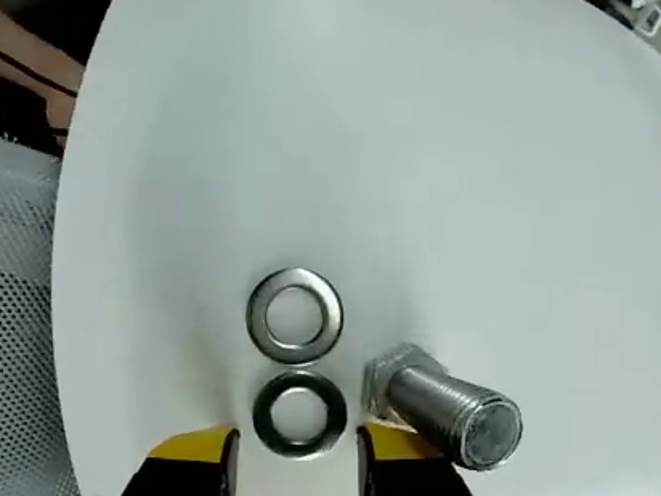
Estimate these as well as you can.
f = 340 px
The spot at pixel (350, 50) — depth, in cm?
15.7 cm

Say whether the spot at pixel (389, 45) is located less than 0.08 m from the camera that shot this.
no

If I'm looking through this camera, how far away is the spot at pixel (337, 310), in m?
0.127 m

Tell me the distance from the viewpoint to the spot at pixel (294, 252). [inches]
5.2 in

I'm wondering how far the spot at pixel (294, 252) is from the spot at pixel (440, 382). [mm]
73 mm

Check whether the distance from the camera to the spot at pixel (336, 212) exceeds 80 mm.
yes

